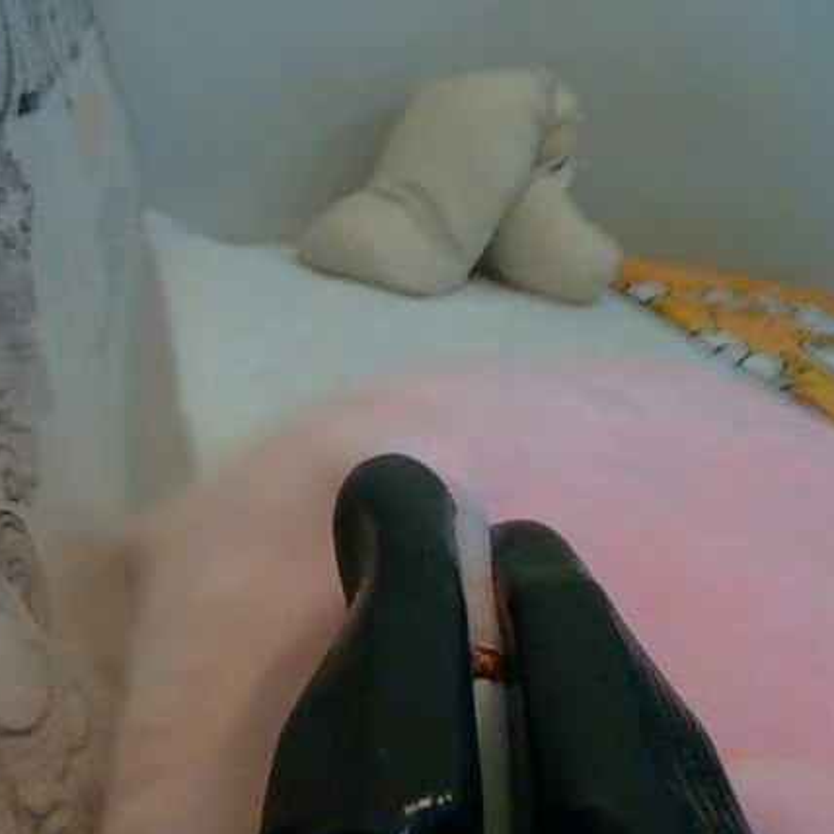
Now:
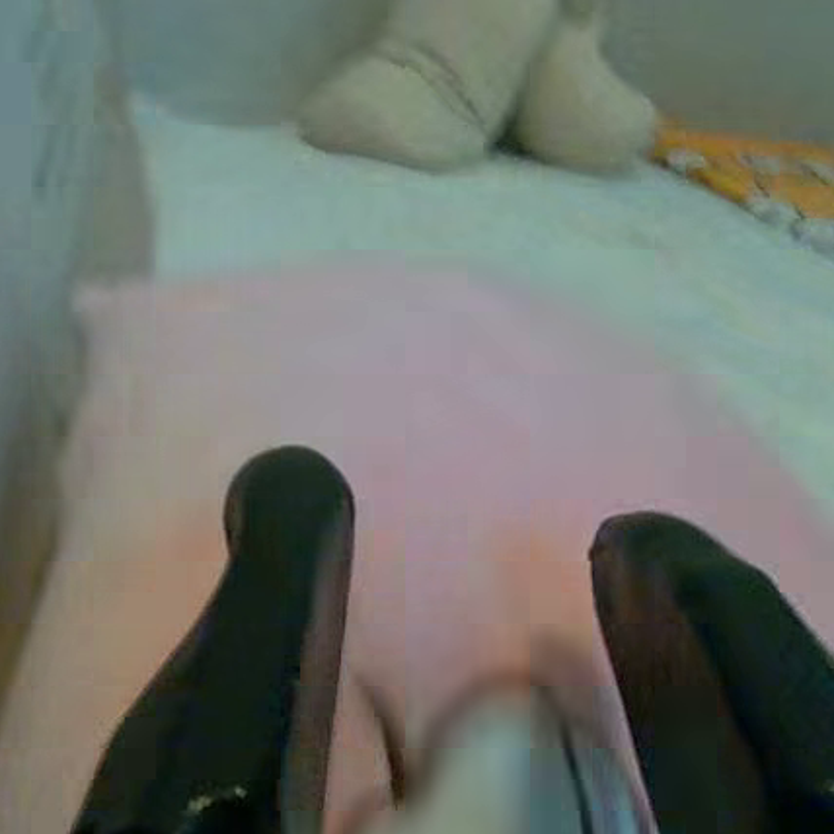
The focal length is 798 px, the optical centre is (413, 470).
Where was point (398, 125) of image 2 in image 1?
[387, 255]
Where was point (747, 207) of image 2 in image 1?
[699, 338]
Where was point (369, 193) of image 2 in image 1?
[357, 318]
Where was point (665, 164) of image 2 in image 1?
[627, 294]
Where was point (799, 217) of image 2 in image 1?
[746, 350]
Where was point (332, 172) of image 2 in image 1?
[325, 295]
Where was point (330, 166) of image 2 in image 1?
[323, 289]
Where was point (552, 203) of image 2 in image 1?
[523, 331]
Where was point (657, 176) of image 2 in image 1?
[621, 305]
